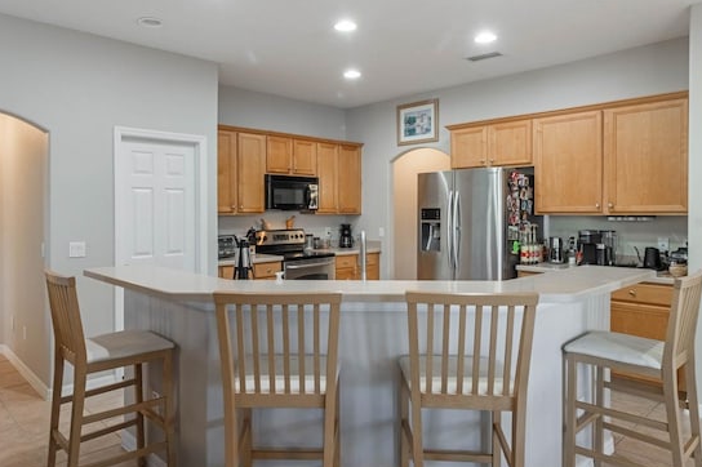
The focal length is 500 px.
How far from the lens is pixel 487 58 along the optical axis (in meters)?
4.65

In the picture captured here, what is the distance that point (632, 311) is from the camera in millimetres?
4070

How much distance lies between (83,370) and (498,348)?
182 centimetres

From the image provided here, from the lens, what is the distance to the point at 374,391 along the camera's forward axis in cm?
220

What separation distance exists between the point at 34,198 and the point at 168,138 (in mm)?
1177

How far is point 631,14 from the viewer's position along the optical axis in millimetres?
3660

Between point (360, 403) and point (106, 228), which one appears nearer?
point (360, 403)

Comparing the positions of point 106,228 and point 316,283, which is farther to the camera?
point 106,228

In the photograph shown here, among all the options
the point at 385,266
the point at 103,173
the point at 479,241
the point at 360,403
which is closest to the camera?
the point at 360,403

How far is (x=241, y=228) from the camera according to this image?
19.2 ft

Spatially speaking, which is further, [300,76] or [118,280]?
[300,76]

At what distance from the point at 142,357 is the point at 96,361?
20 cm

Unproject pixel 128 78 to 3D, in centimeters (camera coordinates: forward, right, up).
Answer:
(403, -186, 130)

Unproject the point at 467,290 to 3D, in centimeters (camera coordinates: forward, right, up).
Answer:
(213, 49, -24)

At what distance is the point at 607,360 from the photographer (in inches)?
91.8

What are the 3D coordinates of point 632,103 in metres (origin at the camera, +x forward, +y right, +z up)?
(4.28, 2.37, 1.10)

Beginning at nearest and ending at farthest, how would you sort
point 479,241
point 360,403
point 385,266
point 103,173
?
point 360,403, point 103,173, point 479,241, point 385,266

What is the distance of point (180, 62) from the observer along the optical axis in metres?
4.36

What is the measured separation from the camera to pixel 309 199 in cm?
611

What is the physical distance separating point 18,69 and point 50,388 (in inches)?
94.1

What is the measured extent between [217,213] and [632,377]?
155 inches

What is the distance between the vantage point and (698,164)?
3.58 m

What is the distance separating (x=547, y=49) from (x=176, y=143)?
342cm
